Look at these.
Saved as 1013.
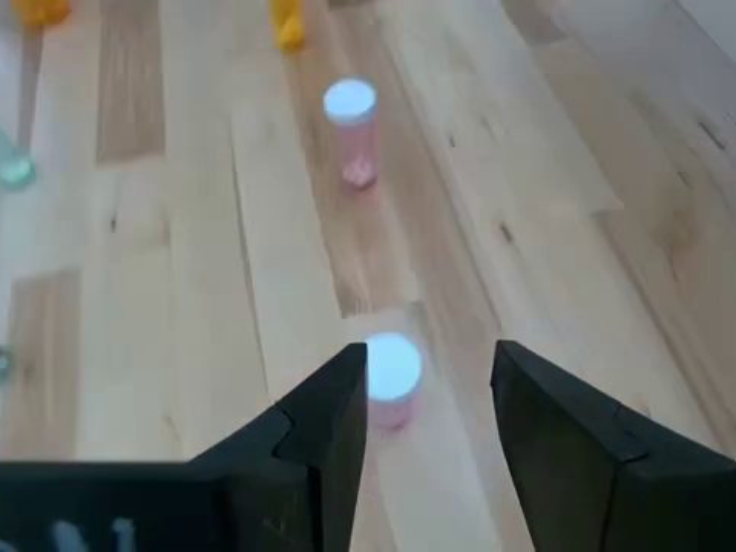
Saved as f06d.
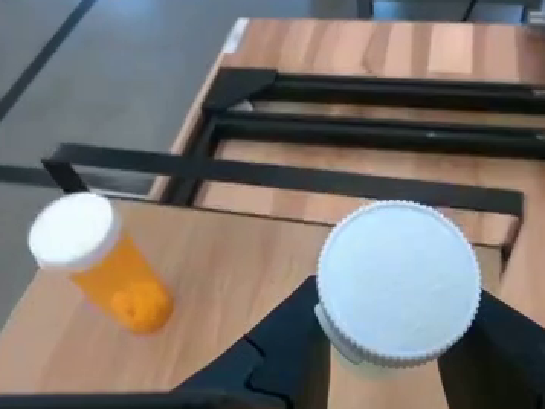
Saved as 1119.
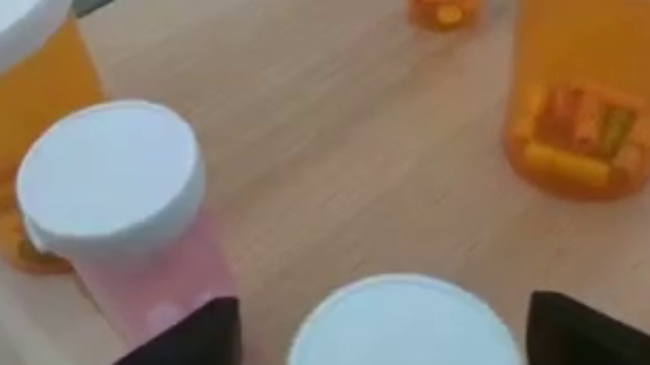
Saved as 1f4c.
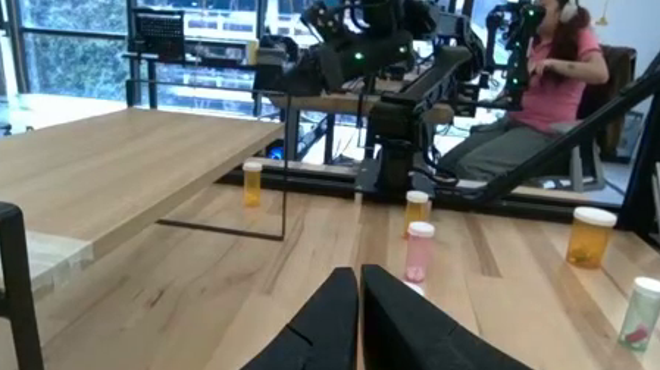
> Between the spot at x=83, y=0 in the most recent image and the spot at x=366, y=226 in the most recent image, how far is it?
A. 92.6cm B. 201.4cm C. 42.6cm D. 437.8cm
D.
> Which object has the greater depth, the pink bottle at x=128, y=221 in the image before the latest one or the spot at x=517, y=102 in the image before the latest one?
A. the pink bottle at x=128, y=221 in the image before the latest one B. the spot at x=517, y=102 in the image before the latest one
B.
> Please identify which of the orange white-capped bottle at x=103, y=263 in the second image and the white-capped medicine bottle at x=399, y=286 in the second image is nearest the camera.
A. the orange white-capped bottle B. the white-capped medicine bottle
B.
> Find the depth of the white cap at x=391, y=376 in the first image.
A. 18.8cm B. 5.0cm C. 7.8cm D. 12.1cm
A.
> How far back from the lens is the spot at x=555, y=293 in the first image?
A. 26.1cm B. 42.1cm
A.
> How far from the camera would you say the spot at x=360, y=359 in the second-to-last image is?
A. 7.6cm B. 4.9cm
A.
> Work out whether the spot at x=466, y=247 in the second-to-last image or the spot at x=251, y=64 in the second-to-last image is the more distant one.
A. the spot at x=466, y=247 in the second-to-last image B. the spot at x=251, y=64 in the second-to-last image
B.
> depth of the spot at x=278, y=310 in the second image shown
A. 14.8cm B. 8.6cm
B.
